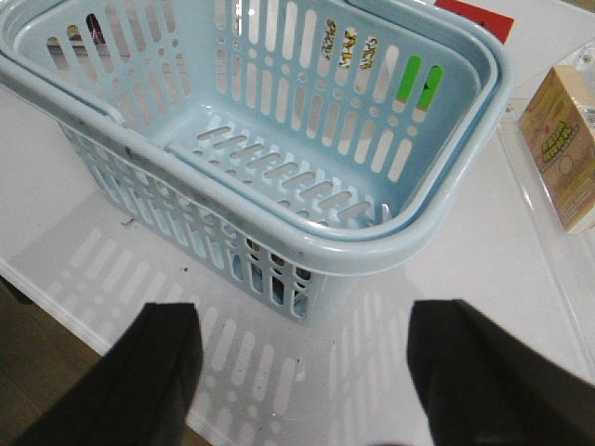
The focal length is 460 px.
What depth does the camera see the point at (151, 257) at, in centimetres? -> Maybe 41.3 centimetres.
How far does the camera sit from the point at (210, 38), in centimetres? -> About 45.5 centimetres from the camera.
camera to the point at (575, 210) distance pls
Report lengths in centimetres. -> Its depth is about 44.0 centimetres.
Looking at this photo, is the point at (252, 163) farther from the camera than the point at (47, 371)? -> no
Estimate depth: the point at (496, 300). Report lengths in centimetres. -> 41.6 centimetres from the camera.
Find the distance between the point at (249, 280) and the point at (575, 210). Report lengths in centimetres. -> Best guess: 31.8 centimetres.
